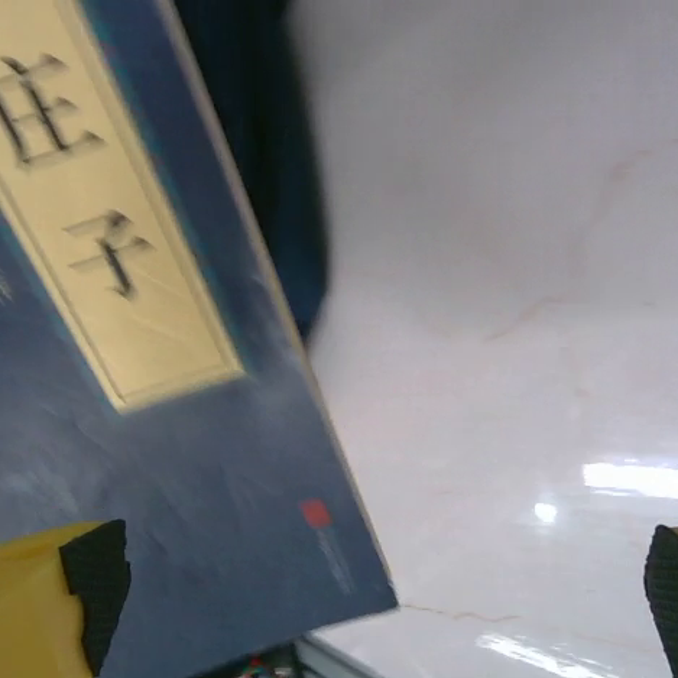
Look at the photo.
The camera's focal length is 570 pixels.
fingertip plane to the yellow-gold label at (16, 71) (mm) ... 45
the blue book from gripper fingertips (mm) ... 73
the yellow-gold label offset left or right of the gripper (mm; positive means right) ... -69
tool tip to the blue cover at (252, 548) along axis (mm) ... 36
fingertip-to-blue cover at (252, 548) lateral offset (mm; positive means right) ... -34
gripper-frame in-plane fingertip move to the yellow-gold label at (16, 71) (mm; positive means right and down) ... (-69, -71)
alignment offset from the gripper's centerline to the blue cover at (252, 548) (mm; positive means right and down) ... (-34, 37)
